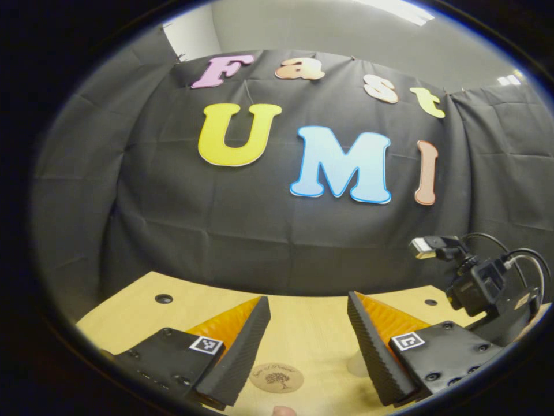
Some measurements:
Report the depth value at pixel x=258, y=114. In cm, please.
75 cm
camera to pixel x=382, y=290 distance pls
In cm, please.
70 cm
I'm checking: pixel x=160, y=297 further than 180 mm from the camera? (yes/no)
yes
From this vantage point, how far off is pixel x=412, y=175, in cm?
70 cm
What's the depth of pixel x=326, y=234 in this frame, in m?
0.71 m
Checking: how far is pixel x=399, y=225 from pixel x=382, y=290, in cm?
37 cm
